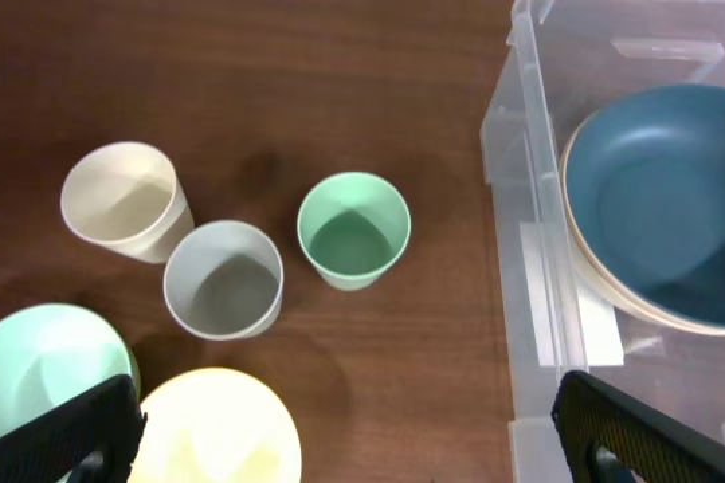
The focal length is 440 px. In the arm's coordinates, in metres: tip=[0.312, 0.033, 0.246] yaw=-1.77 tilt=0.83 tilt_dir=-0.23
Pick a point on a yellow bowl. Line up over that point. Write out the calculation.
Yellow bowl: pixel (222, 435)
Going straight down, the gripper lands at: (339, 407)
Offset right in the image ≈ -0.088 m
Offset up in the image ≈ -0.021 m
Image right, in the arm's axes = (cos(yaw), sin(yaw)) = (cos(-1.77), sin(-1.77)) = (-0.198, -0.980)
Image up, in the arm's axes = (-sin(yaw), cos(yaw)) = (0.980, -0.198)
Move = offset right · image right + offset up · image up = -0.088 · (-0.198, -0.980) + (-0.021) · (0.980, -0.198) = (-0.003, 0.090) m
Goal = tip + move = (0.312, 0.033) + (-0.003, 0.090) = (0.309, 0.123) m
Length of the move = √((-0.003)² + 0.090²) = 0.090 m
Lined up before moving (within 0.02 m)? 0.090 ≥ 0.02, so no
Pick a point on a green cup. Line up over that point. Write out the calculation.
Green cup: pixel (353, 215)
Going straight down, the gripper lands at: (339, 407)
Offset right in the image ≈ 0.009 m
Offset up in the image ≈ 0.150 m
Image right, in the arm's axes = (cos(yaw), sin(yaw)) = (cos(-1.77), sin(-1.77)) = (-0.198, -0.980)
Image up, in the arm's axes = (-sin(yaw), cos(yaw)) = (0.980, -0.198)
Move = offset right · image right + offset up · image up = 0.009 · (-0.198, -0.980) + 0.150 · (0.980, -0.198) = (0.145, -0.039) m
Goal = tip + move = (0.312, 0.033) + (0.145, -0.039) = (0.457, -0.006) m
Length of the move = √(0.145² + (-0.039)²) = 0.150 m
Lined up before moving (within 0.02 m)? 0.150 ≥ 0.02, so no
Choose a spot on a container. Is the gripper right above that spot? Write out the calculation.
Container: pixel (598, 48)
Going straight down, the gripper lands at: (339, 407)
Offset right in the image ≈ 0.202 m
Offset up in the image ≈ 0.268 m
Image right, in the arm's axes = (cos(yaw), sin(yaw)) = (cos(-1.77), sin(-1.77)) = (-0.198, -0.980)
Image up, in the arm's axes = (-sin(yaw), cos(yaw)) = (0.980, -0.198)
Move = offset right · image right + offset up · image up = 0.202 · (-0.198, -0.980) + 0.268 · (0.980, -0.198) = (0.223, -0.251) m
Goal = tip + move = (0.312, 0.033) + (0.223, -0.251) = (0.535, -0.218) m
Length of the move = √(0.223² + (-0.251)²) = 0.336 m
Lined up (within 0.02 m)? 0.336 ≥ 0.02, so no
